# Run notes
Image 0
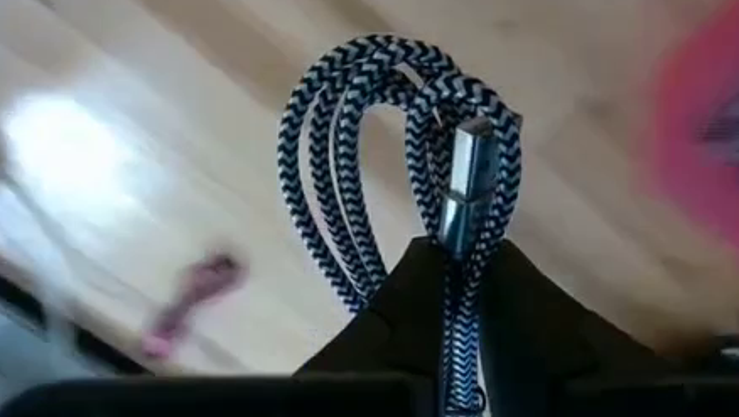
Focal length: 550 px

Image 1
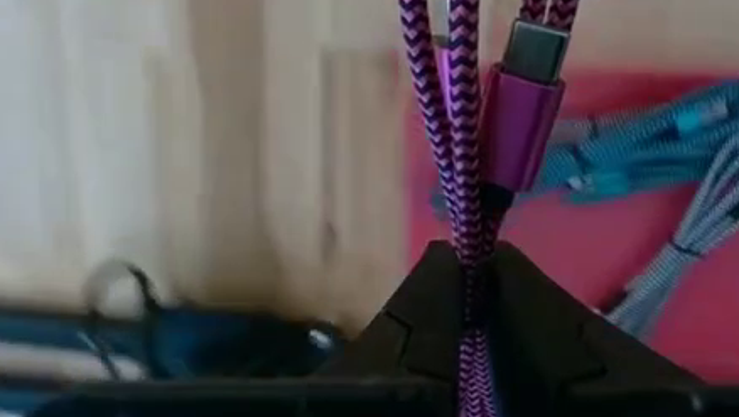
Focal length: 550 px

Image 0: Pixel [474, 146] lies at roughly 0.087 m from the camera.
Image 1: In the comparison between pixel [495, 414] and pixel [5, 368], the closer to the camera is pixel [495, 414].
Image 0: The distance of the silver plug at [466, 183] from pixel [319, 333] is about 0.340 m.
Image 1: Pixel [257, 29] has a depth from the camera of 0.299 m.
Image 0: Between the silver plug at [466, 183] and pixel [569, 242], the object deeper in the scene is pixel [569, 242].
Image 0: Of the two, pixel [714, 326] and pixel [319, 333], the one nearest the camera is pixel [714, 326].
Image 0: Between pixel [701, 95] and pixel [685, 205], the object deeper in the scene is pixel [685, 205].
